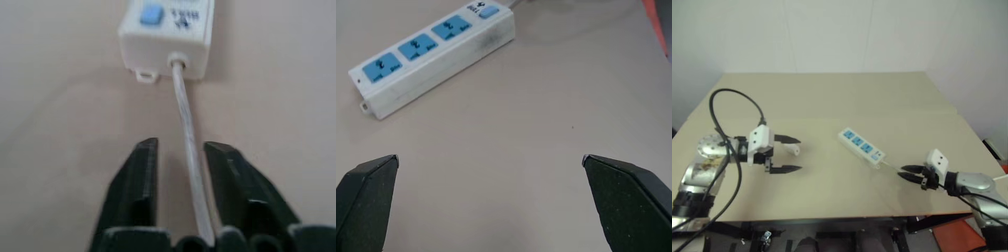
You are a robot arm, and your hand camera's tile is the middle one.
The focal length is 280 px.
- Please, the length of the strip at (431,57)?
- 0.171 metres
